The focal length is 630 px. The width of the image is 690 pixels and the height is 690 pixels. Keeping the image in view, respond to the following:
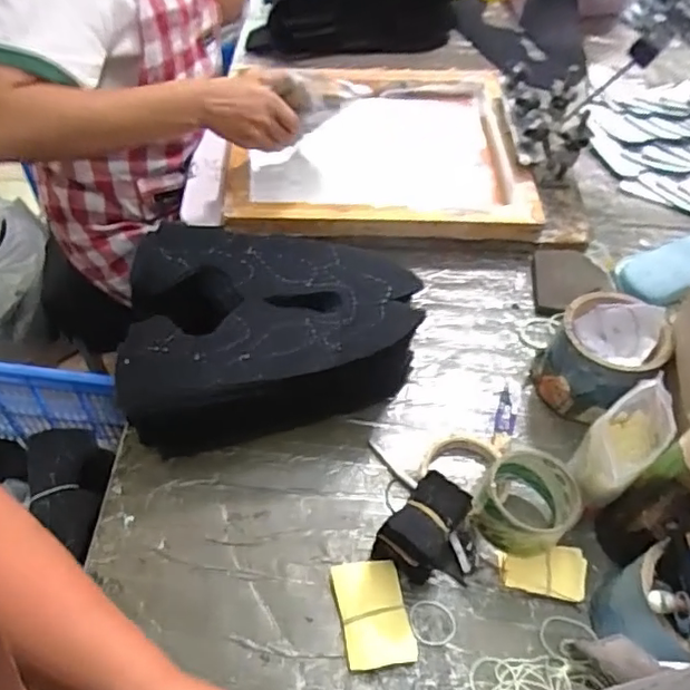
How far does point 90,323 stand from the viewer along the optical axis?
3.550ft

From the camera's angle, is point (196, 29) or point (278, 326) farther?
point (196, 29)

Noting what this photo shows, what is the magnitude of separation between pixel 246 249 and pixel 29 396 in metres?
0.512

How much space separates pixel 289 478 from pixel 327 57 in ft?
2.615

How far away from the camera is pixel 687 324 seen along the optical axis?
0.665 metres

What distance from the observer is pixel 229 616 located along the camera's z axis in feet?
1.860

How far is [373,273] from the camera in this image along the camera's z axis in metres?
0.684

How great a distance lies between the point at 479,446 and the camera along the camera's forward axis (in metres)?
0.688

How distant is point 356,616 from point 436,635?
77 mm

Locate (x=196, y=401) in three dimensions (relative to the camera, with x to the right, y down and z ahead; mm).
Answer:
(-146, 56, 603)

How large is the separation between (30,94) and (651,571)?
29.00 inches

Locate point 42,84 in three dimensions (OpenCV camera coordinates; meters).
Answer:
(-0.316, -0.271, 0.646)

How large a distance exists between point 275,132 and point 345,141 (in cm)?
29.8

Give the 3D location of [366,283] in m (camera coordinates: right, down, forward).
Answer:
(0.021, -0.064, 0.678)

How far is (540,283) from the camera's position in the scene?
0.851 metres

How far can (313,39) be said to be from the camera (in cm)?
111.6

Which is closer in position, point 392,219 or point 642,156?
point 392,219

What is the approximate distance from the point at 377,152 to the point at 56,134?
541 mm

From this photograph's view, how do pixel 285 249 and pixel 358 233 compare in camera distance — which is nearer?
pixel 285 249

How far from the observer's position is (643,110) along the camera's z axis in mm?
1063

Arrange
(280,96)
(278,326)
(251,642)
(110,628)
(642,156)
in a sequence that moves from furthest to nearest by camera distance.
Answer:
1. (642,156)
2. (280,96)
3. (278,326)
4. (251,642)
5. (110,628)

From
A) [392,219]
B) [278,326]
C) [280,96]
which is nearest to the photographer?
[278,326]

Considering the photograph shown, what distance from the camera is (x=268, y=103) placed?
73.3 centimetres
